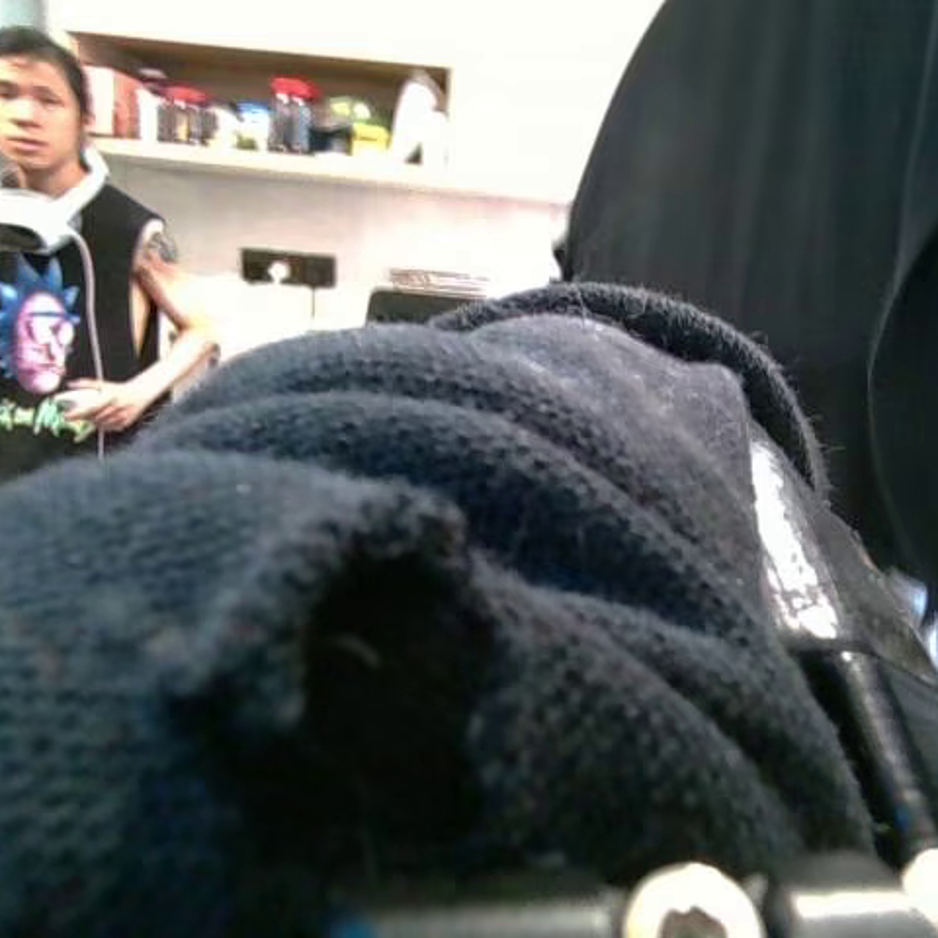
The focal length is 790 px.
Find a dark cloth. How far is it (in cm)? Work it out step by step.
Pixel: (409, 606)
Endpoints: (344, 332), (412, 873)
Size in pixels = √((412 − 344)² + (873 − 332)²) = 545 px
Physical size ≈ 4.7 cm
Distance from the camera = focal length × physical size ÷ size in pixels = 790 × 4.7 ÷ 545 = 6.8 cm
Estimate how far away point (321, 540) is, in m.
0.07
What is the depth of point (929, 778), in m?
0.08
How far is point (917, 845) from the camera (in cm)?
7.9
